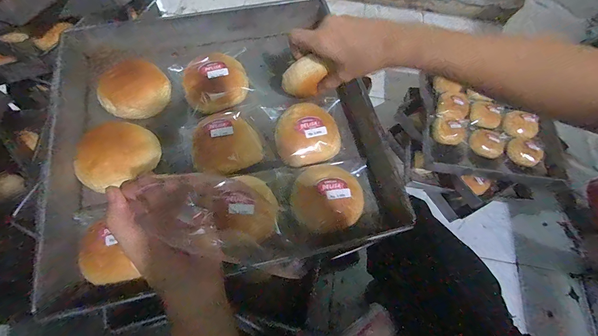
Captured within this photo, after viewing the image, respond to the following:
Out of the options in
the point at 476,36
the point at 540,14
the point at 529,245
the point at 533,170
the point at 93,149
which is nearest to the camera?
the point at 93,149

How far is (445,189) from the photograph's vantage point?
940 mm

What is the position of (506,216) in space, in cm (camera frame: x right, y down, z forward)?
(71.3, 16.5, 99.9)

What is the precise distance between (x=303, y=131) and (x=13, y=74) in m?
0.88

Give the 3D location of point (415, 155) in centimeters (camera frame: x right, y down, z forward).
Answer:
(39.2, -4.1, 97.9)

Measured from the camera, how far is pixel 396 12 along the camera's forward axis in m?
1.46

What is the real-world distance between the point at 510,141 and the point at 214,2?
4.398 feet

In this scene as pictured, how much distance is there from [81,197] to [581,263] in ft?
4.44

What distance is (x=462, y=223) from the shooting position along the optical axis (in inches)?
38.55

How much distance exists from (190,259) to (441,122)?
0.86 meters

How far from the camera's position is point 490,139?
892 mm

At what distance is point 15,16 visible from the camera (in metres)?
0.67

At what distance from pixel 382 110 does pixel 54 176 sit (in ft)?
3.61

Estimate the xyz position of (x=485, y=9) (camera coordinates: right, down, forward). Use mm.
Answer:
(861, -732, 1341)

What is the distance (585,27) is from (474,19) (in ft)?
1.50

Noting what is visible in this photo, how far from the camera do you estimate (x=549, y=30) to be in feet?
3.83

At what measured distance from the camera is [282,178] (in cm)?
38.2

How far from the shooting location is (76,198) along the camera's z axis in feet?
1.21

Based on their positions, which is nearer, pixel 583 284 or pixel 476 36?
pixel 583 284

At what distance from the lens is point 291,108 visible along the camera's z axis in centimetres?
40.9

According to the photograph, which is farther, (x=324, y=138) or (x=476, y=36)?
(x=476, y=36)

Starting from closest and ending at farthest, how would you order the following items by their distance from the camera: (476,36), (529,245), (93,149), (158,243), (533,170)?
(158,243), (93,149), (533,170), (529,245), (476,36)

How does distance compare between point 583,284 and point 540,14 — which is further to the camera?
point 540,14
